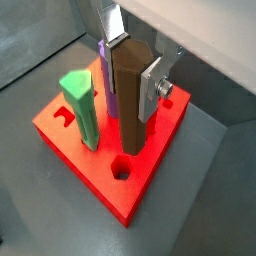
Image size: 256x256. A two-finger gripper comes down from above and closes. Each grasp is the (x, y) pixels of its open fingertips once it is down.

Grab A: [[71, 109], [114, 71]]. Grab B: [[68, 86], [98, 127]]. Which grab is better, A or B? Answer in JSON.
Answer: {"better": "B", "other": "blocked"}

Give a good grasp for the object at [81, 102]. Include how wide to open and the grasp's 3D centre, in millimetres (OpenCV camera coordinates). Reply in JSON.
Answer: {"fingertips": [[59, 112], [103, 95]], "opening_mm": 64, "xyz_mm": [-61, -26, 221]}

